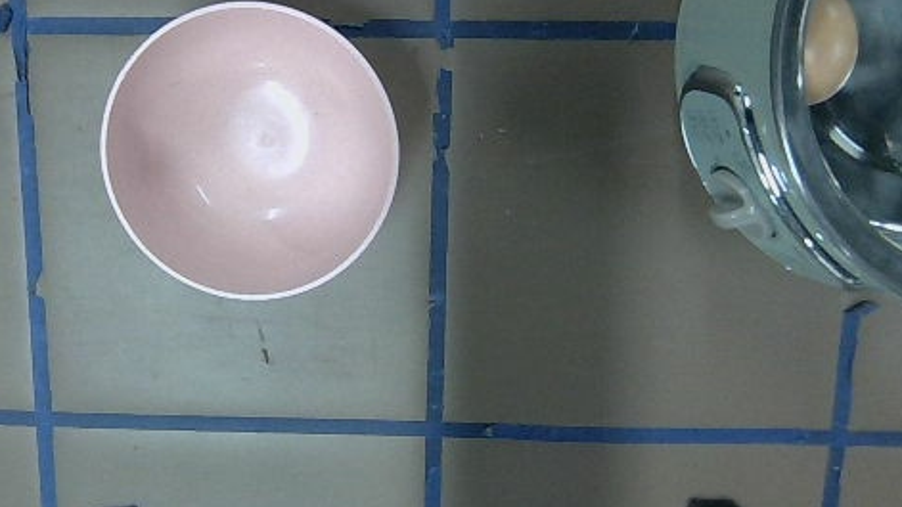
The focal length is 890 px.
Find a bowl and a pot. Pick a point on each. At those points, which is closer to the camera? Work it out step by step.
Bowl: pixel (249, 154), depth ≈ 50.4 cm
Pot: pixel (834, 182), depth ≈ 37.0 cm
Compare the depths: 37.0 < 50.4
Answer: pot
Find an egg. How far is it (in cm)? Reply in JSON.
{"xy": [834, 43], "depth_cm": 41.2}
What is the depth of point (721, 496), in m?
0.53
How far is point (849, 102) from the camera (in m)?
0.45
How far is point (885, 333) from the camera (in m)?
0.51
